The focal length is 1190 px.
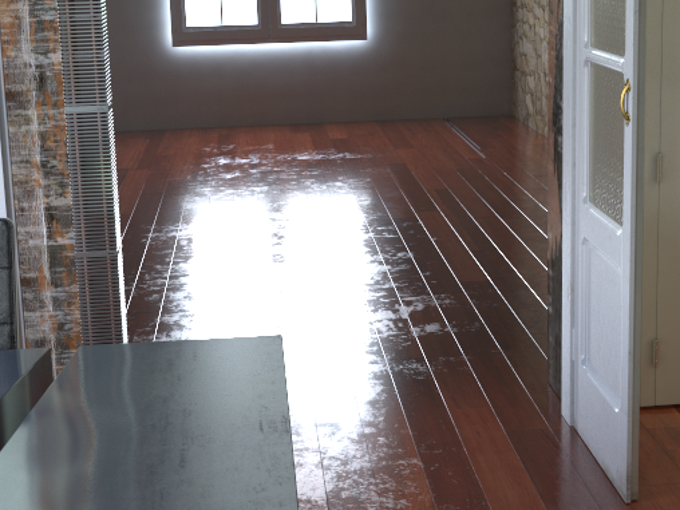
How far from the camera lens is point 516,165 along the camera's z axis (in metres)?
7.79

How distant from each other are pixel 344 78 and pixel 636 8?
694 cm

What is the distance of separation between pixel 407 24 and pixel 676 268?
6.27 metres

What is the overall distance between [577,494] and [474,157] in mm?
5008

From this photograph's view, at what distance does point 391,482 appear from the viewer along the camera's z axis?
3399 mm

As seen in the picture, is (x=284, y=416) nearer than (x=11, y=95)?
Yes

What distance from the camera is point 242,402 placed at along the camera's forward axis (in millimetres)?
2255

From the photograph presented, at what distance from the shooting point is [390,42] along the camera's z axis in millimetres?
9685

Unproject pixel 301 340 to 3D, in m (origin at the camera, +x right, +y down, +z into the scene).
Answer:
(-0.15, 0.32, 4.58)

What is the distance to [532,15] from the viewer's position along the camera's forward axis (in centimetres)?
898

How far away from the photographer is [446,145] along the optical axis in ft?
28.2

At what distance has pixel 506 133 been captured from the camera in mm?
9034

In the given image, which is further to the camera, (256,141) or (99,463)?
(256,141)

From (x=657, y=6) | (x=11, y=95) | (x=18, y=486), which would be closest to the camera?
(x=18, y=486)

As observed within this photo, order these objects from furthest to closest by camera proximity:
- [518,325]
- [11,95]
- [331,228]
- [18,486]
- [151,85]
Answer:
[151,85] → [331,228] → [518,325] → [11,95] → [18,486]

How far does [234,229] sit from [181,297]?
121 cm

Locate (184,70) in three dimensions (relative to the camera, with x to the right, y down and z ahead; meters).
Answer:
(-1.28, -1.51, 9.61)

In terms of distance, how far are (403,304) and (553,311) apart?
1.12 m

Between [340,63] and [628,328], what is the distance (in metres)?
6.87

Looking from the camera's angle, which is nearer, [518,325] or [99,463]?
[99,463]

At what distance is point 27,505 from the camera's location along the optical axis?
6.17 feet

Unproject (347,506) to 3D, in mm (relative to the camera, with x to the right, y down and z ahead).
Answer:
(20, 676, 3269)

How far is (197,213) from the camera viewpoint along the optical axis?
6714 mm
